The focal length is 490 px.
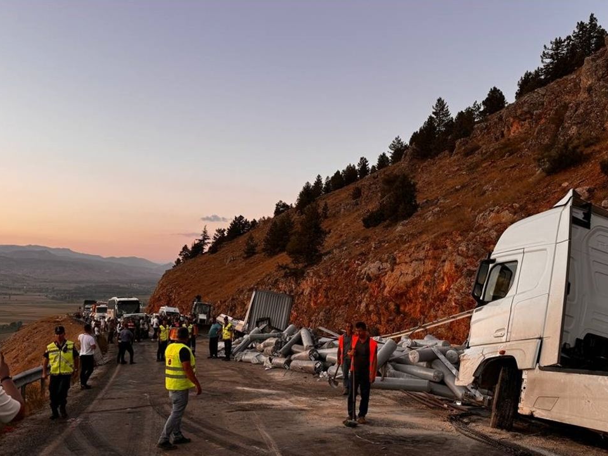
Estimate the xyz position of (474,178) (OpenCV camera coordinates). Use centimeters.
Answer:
(1333, -390, 3865)

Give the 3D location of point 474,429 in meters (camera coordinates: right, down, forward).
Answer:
(2.99, 3.55, 8.68)

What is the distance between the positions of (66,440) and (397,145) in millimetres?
72445

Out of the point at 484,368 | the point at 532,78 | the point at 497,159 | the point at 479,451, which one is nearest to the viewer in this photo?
the point at 479,451

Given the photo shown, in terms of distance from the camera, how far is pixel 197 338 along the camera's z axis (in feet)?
117

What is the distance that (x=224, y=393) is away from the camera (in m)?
12.6

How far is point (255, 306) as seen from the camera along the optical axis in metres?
25.9

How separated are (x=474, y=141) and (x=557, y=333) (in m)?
44.8

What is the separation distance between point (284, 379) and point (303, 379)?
0.61 metres

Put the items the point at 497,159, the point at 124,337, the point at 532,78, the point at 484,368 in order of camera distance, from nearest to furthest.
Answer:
the point at 484,368 < the point at 124,337 < the point at 497,159 < the point at 532,78

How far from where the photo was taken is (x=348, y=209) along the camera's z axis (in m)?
57.4

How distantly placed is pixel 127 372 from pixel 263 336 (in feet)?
22.1

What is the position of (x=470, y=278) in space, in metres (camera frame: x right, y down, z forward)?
(7.54, 2.31, 22.28)

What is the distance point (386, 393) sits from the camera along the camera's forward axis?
41.5ft

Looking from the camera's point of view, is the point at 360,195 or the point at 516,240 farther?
the point at 360,195

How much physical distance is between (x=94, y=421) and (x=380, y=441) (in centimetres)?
548

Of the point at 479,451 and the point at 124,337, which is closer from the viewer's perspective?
the point at 479,451

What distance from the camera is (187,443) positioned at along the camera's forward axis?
7691 mm

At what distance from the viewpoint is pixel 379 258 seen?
29983 mm

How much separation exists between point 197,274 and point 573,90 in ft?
162

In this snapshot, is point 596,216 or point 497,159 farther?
point 497,159

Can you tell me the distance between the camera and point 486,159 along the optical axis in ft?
138

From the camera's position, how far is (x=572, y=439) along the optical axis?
8.16 meters
